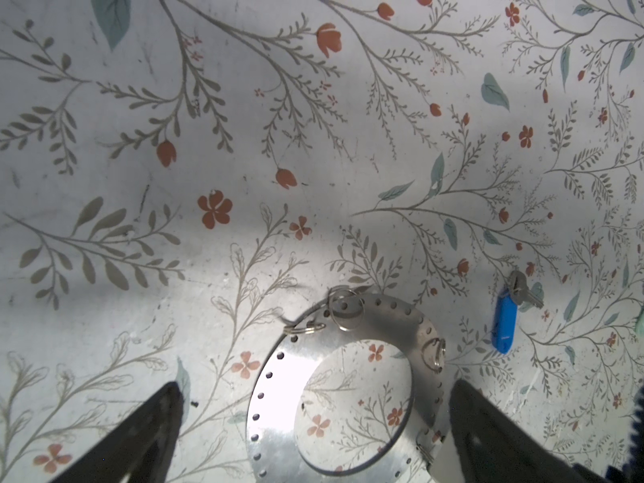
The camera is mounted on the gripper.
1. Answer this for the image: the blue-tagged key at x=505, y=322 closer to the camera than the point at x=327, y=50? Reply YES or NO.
NO
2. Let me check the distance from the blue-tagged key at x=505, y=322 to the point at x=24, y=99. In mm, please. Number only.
309
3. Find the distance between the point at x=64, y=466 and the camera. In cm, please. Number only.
11.8
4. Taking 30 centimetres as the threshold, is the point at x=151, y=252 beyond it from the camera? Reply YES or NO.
NO
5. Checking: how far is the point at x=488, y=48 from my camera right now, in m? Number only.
0.193
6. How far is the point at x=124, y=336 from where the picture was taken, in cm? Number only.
12.3
